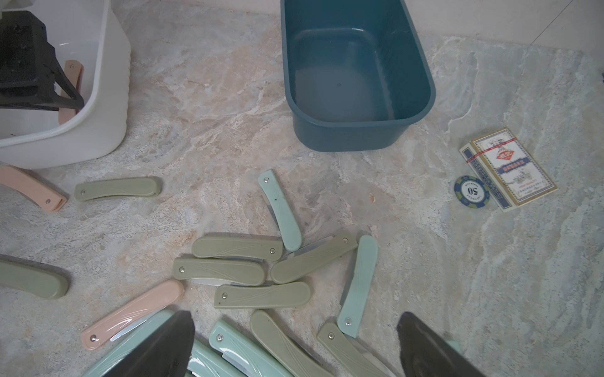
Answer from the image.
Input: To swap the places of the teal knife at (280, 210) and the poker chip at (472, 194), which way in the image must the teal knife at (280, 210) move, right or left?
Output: Right
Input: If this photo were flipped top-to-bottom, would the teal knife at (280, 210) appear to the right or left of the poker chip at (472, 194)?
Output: Left
